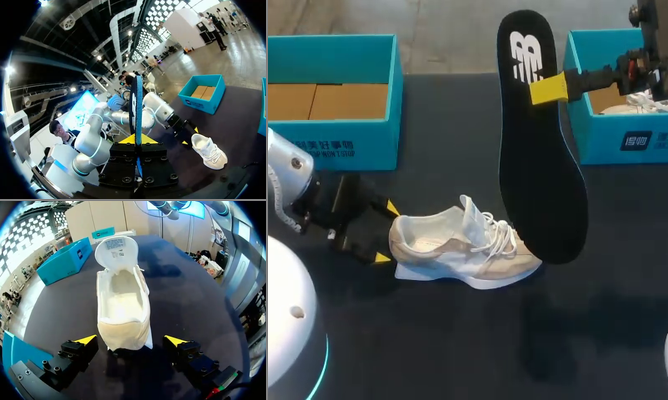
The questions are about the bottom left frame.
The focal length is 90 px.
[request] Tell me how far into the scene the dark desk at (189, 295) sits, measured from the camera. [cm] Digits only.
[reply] 24.8
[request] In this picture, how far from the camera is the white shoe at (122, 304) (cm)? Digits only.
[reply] 22.3
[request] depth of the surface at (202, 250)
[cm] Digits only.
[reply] 166.1
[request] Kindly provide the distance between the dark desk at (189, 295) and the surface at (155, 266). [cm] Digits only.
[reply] 18.5
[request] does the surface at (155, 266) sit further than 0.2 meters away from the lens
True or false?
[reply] true
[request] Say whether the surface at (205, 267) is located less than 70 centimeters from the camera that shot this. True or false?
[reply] false
